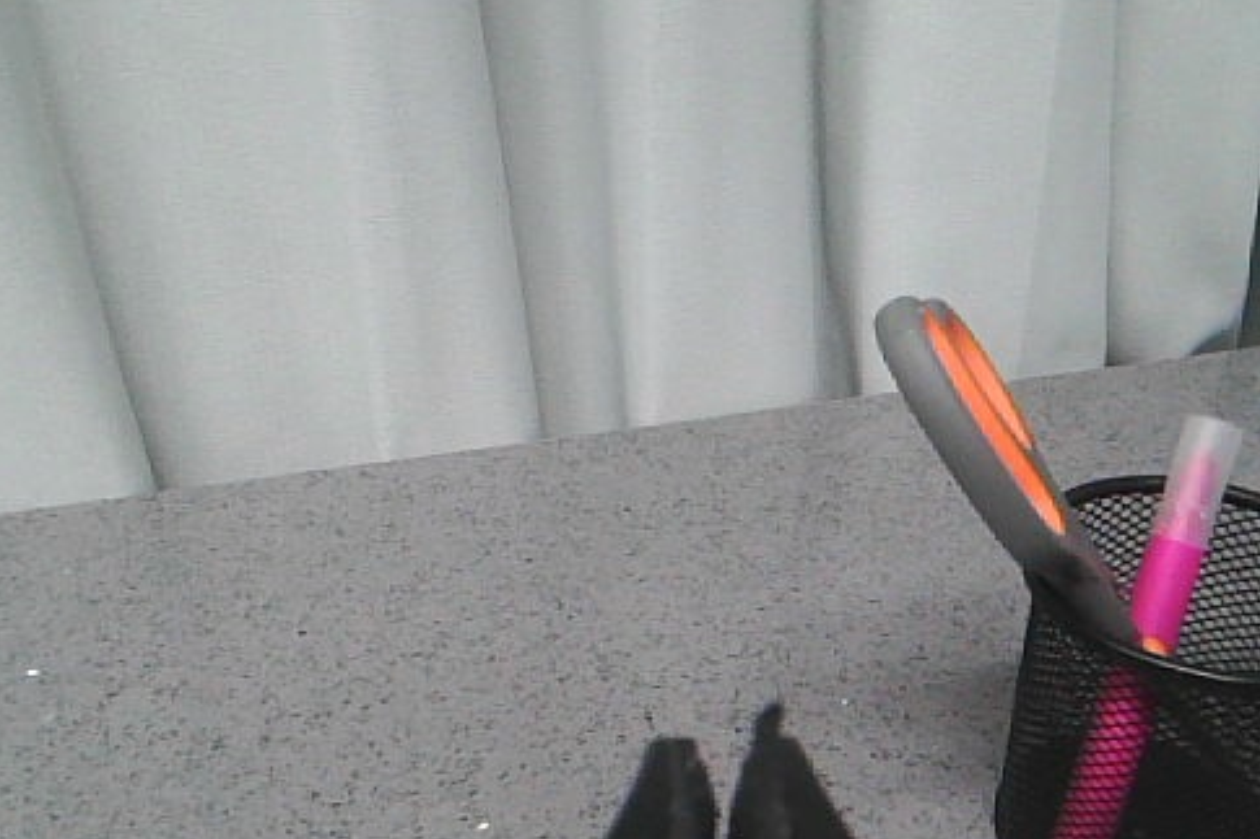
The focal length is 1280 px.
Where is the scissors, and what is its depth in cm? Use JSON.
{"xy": [962, 401], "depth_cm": 28.1}
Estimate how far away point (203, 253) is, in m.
0.51
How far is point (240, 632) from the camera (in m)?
0.45
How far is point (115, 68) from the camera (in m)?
0.47
